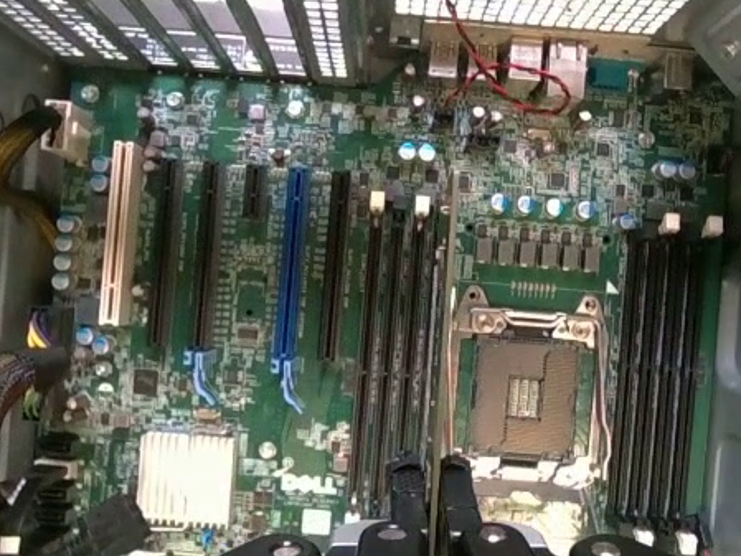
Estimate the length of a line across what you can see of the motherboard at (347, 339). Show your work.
Actual span ≈ 30.8 cm
Endpoints: (74, 347), (714, 330)
Span in pixels = √((714 - 74)² + (347 - 330)²) = 640 px
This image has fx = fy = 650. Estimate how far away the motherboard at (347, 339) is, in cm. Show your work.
Depth = focal length · actual span / span in pixels = 650 · 30.8 / 640 = 31.3 cm
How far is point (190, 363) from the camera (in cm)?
30.0
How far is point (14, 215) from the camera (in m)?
0.289
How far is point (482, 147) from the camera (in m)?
0.308
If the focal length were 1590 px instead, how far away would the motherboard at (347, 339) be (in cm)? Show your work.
Depth = focal length · actual span / span in pixels = 1590 · 30.8 / 640 = 76.5 cm
